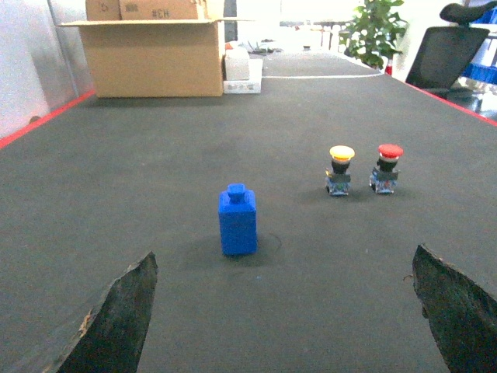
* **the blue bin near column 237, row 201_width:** 1.8 inches.
